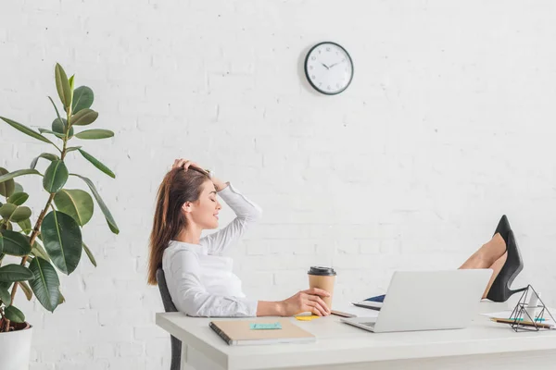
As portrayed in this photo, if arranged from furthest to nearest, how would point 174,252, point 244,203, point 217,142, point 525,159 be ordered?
1. point 525,159
2. point 217,142
3. point 244,203
4. point 174,252

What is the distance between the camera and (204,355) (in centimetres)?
153

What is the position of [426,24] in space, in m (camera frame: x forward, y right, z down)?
(3.57, 0.83, -0.90)

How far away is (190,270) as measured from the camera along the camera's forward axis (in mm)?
1972

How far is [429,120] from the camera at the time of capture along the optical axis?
3559mm

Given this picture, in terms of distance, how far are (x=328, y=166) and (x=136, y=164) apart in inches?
38.9

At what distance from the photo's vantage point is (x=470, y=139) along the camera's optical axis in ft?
11.9

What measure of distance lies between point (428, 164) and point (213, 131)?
123cm

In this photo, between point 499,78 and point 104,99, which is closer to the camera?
point 104,99

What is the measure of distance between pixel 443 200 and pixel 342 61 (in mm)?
959

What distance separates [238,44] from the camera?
3205 millimetres

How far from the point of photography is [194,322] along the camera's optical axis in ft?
5.58

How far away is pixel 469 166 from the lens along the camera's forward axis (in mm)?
3631

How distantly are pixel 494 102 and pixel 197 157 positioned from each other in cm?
177

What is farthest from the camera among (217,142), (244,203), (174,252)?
(217,142)

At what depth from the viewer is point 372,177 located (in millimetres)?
3441

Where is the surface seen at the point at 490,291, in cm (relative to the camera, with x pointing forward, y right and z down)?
(229, 76, 38)

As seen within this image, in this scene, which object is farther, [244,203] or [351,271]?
[351,271]

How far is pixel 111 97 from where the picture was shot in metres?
2.99

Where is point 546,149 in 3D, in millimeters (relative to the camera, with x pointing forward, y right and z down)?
(3779, 1581, -210)

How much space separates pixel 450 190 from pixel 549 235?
706mm

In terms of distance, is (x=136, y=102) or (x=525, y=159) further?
(x=525, y=159)

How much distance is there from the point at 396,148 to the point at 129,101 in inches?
56.6
